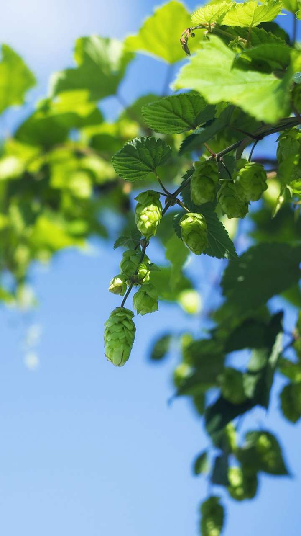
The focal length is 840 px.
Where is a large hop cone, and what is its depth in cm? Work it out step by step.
Location: (119, 335)
Opposite edges: (116, 366), (122, 307)
Span in the image = sqrt((122 - 116)**2 + (366 - 307)**2) = 59 px
Actual span ~ 4.1 cm
Distance from the camera = focal length * actual span / span in the image = 840 * 4.1 / 59 = 58.4 cm
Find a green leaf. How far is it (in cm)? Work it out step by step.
Location: (234, 82)
Opposite edges: (188, 63), (287, 105)
Span in the image = sqrt((287 - 188)**2 + (105 - 63)**2) = 108 px
Actual span ~ 6.7 cm
Distance from the camera = focal length * actual span / span in the image = 840 * 6.7 / 108 = 52.1 cm
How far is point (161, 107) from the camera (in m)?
0.601
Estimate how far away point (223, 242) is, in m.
0.630
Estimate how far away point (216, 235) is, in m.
0.632
